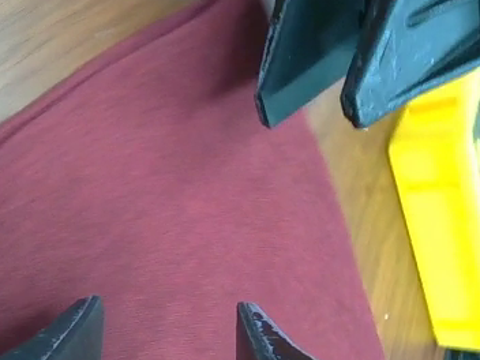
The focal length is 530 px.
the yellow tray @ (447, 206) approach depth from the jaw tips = 7.9 inches
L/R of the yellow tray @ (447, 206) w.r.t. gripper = Right
